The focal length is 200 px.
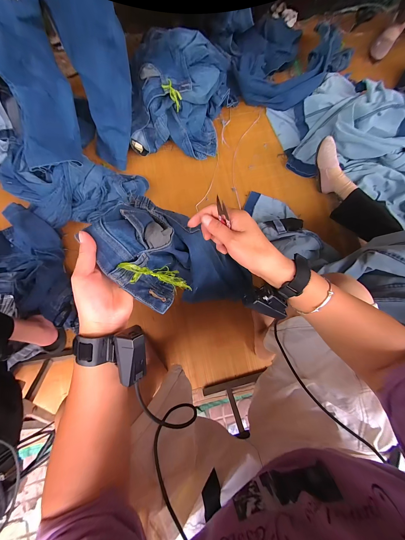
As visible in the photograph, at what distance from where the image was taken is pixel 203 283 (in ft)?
1.566

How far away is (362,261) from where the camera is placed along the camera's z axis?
519 mm

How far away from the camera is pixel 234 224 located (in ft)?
0.877

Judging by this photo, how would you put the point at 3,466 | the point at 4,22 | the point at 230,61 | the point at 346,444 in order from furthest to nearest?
the point at 230,61
the point at 4,22
the point at 3,466
the point at 346,444

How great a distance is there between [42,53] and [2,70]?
0.535ft

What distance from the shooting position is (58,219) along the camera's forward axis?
83.1 cm

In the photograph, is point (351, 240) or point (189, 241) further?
point (351, 240)

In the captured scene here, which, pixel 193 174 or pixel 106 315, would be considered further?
pixel 193 174

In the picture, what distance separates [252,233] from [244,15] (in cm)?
124.9

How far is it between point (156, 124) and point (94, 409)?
999 mm

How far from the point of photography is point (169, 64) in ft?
2.514

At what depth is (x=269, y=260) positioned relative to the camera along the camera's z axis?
0.254m

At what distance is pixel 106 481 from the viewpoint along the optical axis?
0.243 m

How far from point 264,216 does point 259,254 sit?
27.50 inches

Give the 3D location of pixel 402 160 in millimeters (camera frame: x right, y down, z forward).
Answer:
(838, -458, 820)

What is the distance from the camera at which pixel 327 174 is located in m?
0.827

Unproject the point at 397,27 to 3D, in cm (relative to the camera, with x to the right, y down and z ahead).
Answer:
(95.9, -119.5, 96.3)

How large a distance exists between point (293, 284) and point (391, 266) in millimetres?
406

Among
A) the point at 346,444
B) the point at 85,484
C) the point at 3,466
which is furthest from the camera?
the point at 3,466

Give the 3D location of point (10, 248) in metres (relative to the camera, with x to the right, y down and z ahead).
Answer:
(-0.826, -0.091, 0.839)

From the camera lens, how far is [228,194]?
0.915 metres

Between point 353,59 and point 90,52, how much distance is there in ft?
4.112

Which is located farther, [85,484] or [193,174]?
[193,174]
